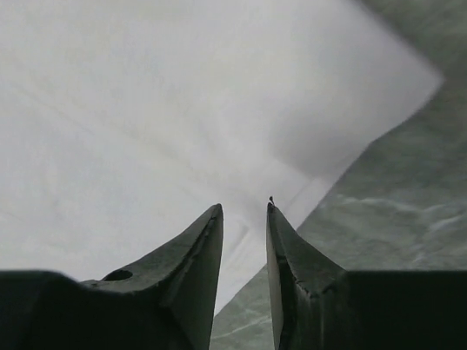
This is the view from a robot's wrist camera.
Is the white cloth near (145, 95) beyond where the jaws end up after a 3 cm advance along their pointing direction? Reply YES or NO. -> YES
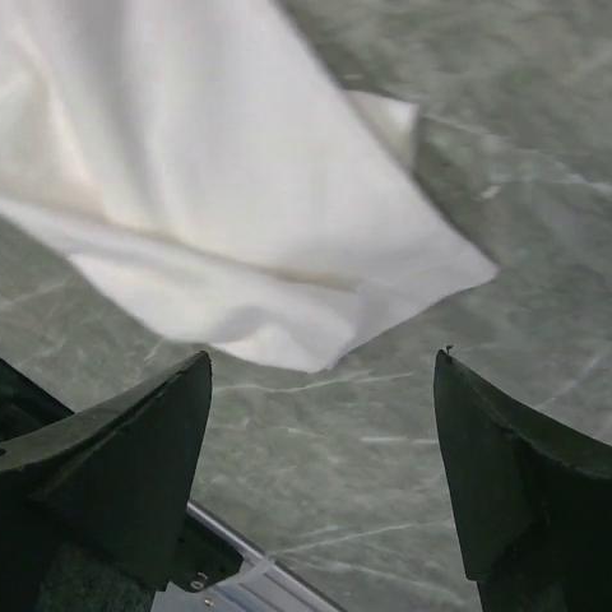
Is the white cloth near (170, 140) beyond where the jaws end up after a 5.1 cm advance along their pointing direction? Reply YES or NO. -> YES
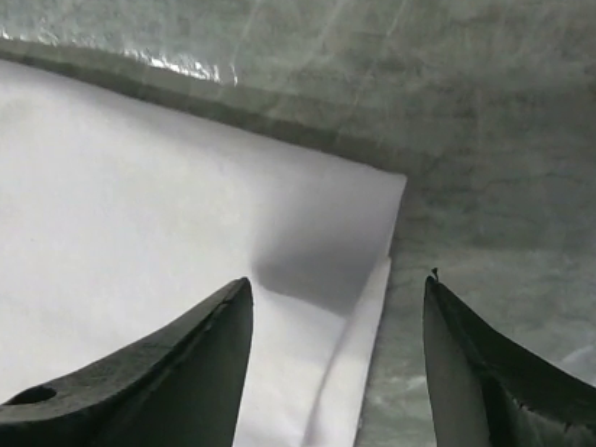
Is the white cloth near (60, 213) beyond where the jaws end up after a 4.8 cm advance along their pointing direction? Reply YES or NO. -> NO
